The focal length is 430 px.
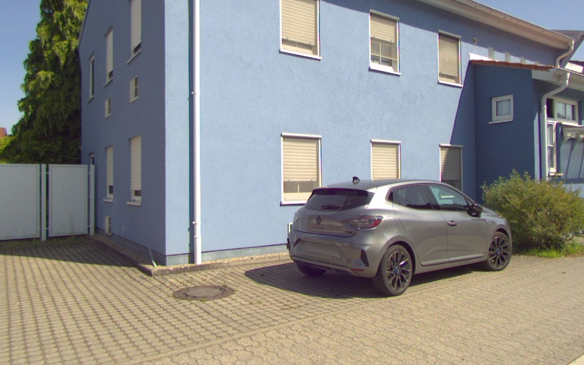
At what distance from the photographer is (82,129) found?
43.8ft

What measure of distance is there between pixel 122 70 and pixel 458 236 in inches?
287

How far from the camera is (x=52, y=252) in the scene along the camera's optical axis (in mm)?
8437

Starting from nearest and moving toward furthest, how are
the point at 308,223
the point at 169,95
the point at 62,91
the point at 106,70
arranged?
the point at 308,223
the point at 169,95
the point at 106,70
the point at 62,91

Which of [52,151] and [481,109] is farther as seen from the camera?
[52,151]

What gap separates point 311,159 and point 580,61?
50.9ft

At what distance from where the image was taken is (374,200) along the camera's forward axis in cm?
548

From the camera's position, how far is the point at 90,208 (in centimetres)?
1118

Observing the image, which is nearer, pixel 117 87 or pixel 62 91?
pixel 117 87

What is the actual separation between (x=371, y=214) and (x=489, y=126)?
7.53 m

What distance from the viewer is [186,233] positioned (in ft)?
22.7

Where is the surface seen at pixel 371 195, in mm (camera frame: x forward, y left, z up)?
(5554, -1007, -157)

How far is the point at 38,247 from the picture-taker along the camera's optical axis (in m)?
9.12

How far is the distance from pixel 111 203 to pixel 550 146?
10522 mm

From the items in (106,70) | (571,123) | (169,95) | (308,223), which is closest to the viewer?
(308,223)

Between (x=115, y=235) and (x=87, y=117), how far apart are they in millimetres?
4639

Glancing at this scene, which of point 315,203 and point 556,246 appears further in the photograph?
point 556,246

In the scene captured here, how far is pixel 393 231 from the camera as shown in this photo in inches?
211

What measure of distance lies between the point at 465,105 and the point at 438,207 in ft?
20.5

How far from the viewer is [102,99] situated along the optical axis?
35.1 feet

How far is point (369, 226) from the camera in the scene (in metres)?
5.26

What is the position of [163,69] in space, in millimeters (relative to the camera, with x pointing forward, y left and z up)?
(6791, 2079, 1750)

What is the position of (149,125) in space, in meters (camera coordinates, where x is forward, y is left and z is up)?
(7.44, 2.53, 0.97)
